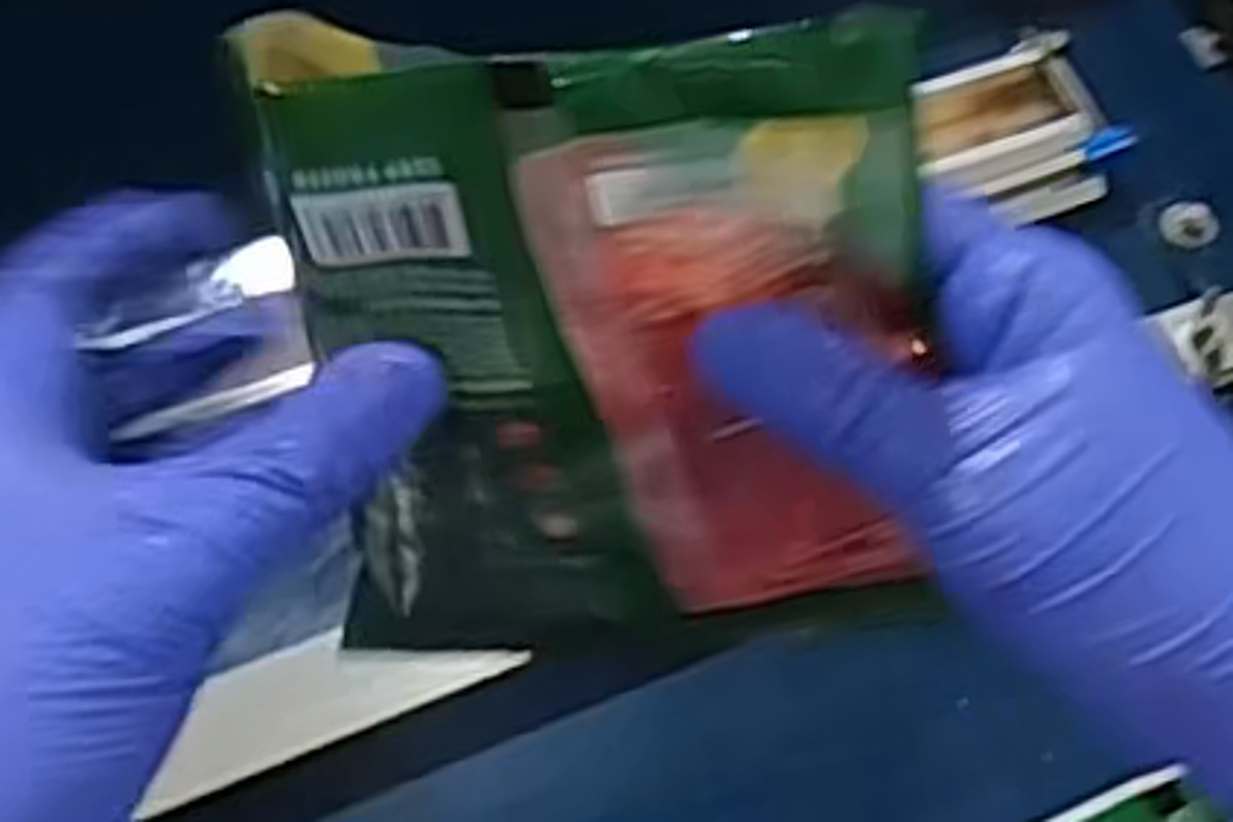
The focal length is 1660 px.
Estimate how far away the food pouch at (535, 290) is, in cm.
28.2
